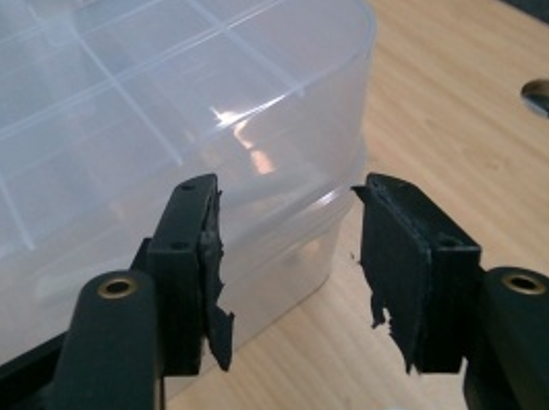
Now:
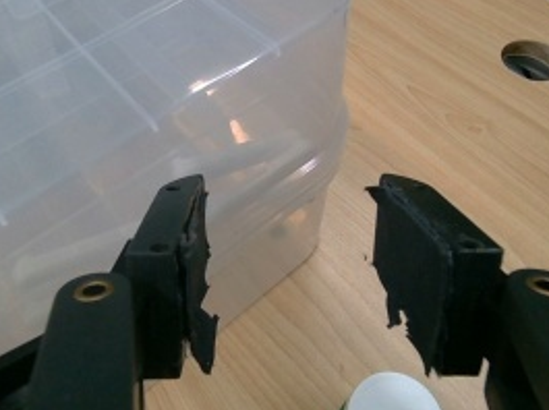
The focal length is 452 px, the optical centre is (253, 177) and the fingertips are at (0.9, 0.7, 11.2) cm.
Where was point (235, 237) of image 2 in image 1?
[250, 265]
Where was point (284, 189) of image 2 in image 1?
[301, 220]
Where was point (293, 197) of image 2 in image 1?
[309, 228]
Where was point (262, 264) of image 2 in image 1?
[274, 292]
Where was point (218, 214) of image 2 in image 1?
[235, 241]
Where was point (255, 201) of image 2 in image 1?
[272, 231]
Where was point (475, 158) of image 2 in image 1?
[491, 195]
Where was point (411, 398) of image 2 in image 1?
out of view
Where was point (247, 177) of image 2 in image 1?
[266, 207]
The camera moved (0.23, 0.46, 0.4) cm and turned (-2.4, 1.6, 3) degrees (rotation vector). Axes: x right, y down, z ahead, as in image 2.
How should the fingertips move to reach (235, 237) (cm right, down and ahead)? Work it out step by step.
In image 1: (250, 265)
Lens distortion: small
Corrected for the turn = (250, 265) rotated by (2.4, -1.6, -3) degrees = (242, 246)
Shift in y = 246 − 237 = 9 px, too small to triangulate
Estimated depth ≈ 18.4 cm
Right of the camera = (x − centre x) × depth ÷ focal length = (235 − 253) × 18.4 ÷ 452 = -0.7 cm
Down from the camera = (y − centre y) × depth ÷ focal length = (237 − 177) × 18.4 ÷ 452 = 2.4 cm
From the fingertips = (right, down, depth) − fingertips = (-0.7, 2.4, 18.4) − (0.9, 0.7, 11.2) = (-1.6, 1.7, 7.2) cm
If I closed now, would that point be between the fingertips? no
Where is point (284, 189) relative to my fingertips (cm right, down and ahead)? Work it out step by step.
In image 1: (301, 220)
Lens distortion: small
Corrected for the turn = (301, 220) rotated by (2.4, -1.6, -3) degrees = (290, 199)
Shift in y = 199 − 189 = 10 px
Pixels from centre = 199 − 177 = 22 px
Depth = (focal length × move down − pixels from centre × move ahead) ÷ shift = (452 × 0.46 − 22 × 0.4) ÷ 10 = (207.92 − 8.8) ÷ 10 = 199.12 ÷ 10 = 19.9 cm
Right of the camera = (x − centre x) × depth ÷ focal length = (284 − 253) × 19.9 ÷ 452 = 1.4 cm
Down from the camera = (y − centre y) × depth ÷ focal length = (189 − 177) × 19.9 ÷ 452 = 0.5 cm
From the fingertips = (right, down, depth) − fingertips = (1.4, 0.5, 19.9) − (0.9, 0.7, 11.2) = (0.5, -0.2, 8.7) cm
If I closed now, would that point be between the fingertips? no
